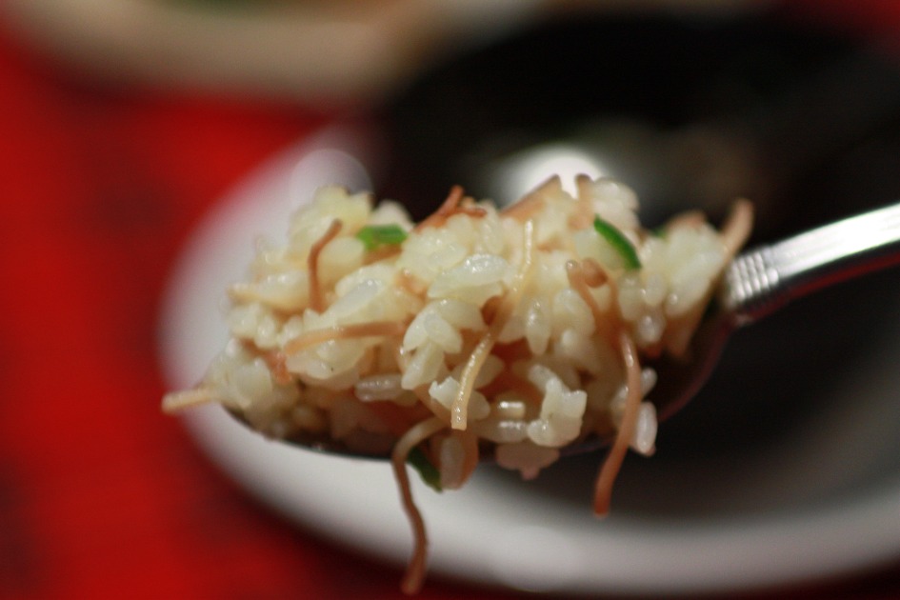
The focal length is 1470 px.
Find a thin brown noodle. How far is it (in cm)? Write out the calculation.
Position in the image: (492, 333)
Endpoints: (452, 427), (532, 223)
Span in the image = √((532 − 452)² + (427 − 223)²) = 219 px
True span ≈ 2.4 cm
Distance = focal length × true span / span in the image = 1470 × 2.4 / 219 = 16.1 cm
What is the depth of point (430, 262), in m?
0.16
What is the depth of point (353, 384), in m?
0.16
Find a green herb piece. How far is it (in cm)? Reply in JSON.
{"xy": [617, 243], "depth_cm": 16.5}
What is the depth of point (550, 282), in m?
0.16
